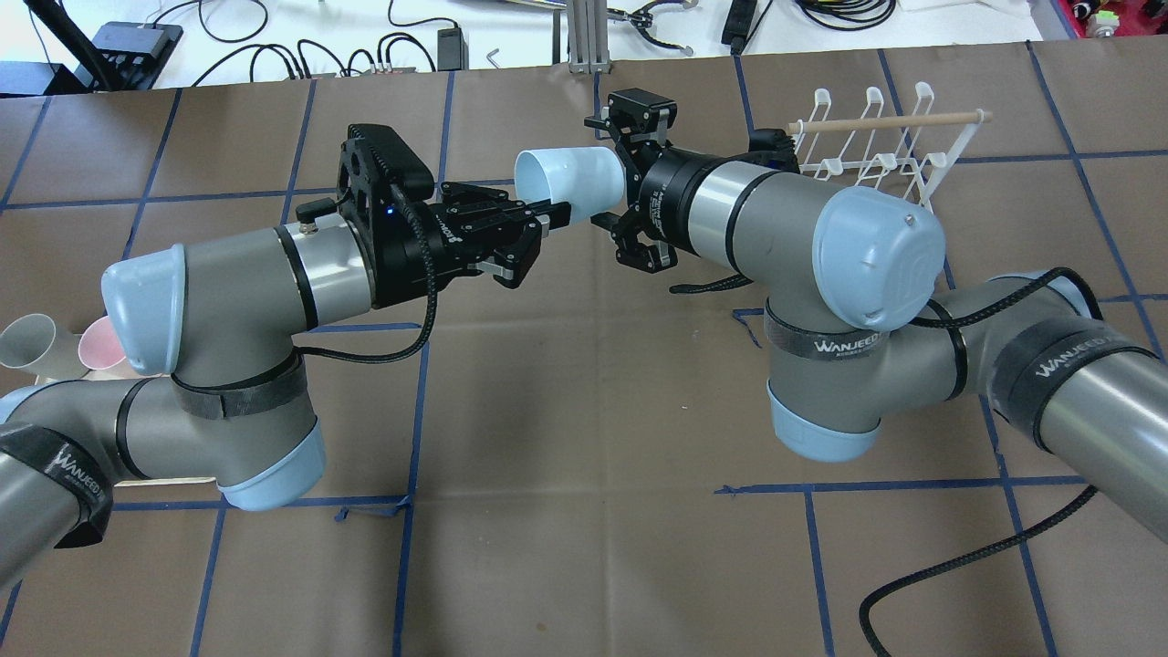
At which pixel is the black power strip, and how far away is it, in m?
(738, 18), 1.192 m
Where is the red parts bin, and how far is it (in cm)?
(1135, 17), 114.2 cm
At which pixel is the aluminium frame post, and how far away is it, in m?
(587, 40), 1.006 m
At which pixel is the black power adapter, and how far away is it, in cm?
(452, 50), 120.5 cm
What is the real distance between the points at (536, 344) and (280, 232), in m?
0.47
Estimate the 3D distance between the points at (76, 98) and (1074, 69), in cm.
169.2
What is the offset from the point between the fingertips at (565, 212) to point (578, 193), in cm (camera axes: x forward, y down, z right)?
0.1, -1.6, 1.1
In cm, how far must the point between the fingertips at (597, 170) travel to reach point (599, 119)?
5.3
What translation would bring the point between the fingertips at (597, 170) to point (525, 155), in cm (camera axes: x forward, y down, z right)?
-1.9, -0.9, -6.6
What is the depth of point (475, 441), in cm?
82.4
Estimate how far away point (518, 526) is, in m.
0.77
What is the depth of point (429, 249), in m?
0.46
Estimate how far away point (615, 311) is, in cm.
88.8
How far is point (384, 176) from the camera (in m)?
0.41
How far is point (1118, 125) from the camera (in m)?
0.97
